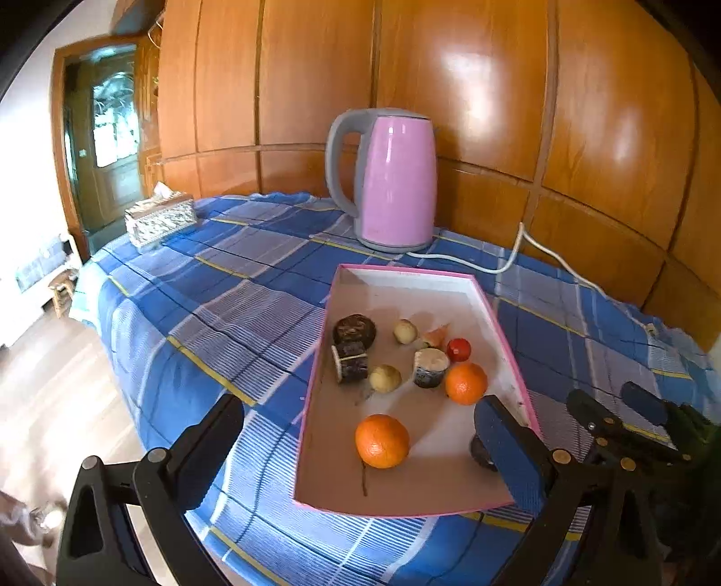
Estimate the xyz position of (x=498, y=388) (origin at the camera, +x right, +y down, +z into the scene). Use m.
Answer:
(0.139, 0.073, 0.241)

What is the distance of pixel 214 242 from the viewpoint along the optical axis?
50.0 cm

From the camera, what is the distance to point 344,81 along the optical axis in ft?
1.568

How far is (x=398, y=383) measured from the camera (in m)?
0.231

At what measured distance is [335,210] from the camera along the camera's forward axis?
0.619 m

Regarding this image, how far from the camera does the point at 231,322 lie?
1.009 ft

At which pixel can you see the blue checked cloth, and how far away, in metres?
[225, 293], 0.359 metres

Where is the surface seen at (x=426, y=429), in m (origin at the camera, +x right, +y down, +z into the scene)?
(0.057, 0.096, 0.210)

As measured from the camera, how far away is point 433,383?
0.778 ft

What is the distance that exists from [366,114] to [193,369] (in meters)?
0.412

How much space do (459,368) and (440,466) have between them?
0.084 metres

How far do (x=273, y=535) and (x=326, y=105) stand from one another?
30.93 inches

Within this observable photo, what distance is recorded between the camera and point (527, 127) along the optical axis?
14.63 inches

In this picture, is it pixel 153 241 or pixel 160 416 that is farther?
pixel 153 241

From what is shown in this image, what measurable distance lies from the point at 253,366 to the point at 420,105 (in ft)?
1.889

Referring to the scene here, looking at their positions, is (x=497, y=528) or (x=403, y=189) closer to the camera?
(x=497, y=528)

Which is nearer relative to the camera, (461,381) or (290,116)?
(461,381)

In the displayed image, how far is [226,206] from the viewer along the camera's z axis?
2.278ft
